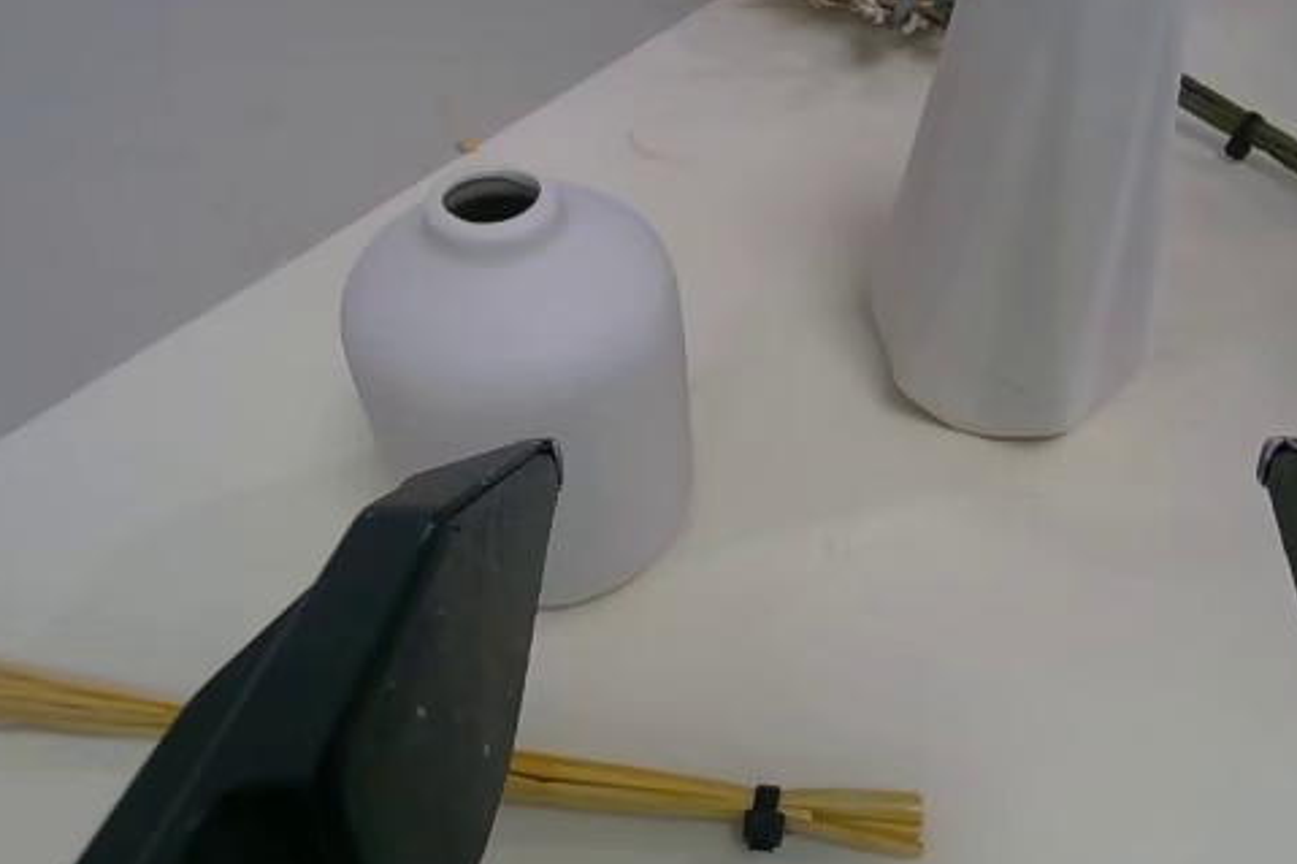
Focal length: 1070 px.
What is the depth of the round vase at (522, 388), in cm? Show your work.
True size ≈ 6.6 cm
Edge pixels: (368, 420), (687, 356)
Size in pixels = √((687 - 368)² + (420 - 356)²) = 325 px
Distance = focal length · true size / size in pixels = 1070 · 6.6 / 325 = 21.7 cm
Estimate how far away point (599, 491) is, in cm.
22.6
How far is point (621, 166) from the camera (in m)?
0.379
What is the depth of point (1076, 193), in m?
0.239
